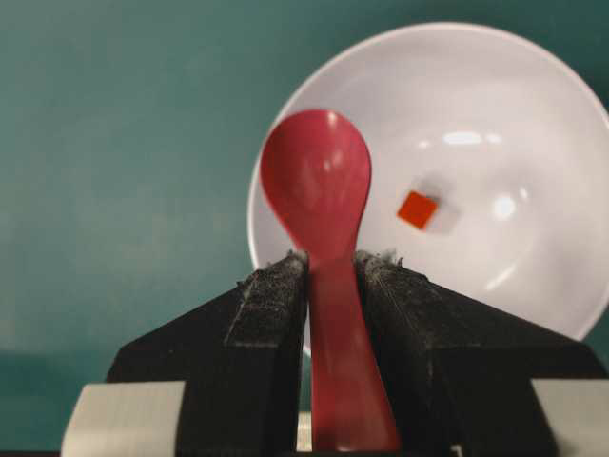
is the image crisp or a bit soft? a bit soft and blurry
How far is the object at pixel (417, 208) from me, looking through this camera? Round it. The distance between the camera and the object at pixel (417, 208) comes out to 27 centimeters.
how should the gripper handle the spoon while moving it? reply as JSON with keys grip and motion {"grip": "firm hold on the handle", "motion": "slow, keep the spoon head level"}
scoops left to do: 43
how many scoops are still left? There are 43 scoops left to do.
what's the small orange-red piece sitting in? the white bowl
